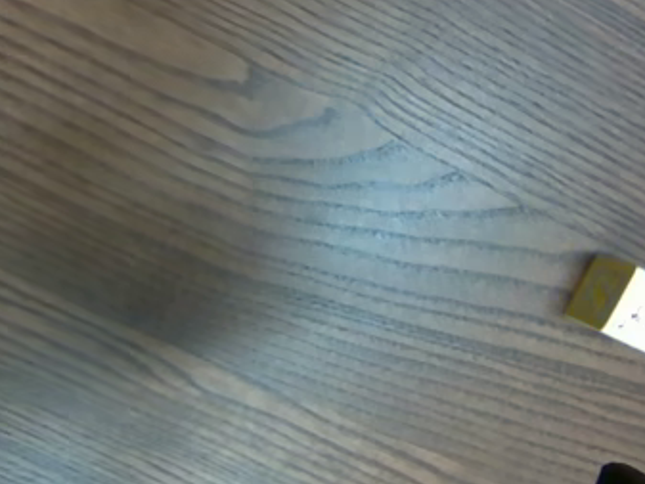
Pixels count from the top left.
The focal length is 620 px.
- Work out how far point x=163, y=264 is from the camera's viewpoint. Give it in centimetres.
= 26.1
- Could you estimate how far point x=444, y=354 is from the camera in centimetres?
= 28.8
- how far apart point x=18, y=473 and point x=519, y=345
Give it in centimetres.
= 23.6
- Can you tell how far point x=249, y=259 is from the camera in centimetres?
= 26.8
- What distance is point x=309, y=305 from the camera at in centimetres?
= 27.4
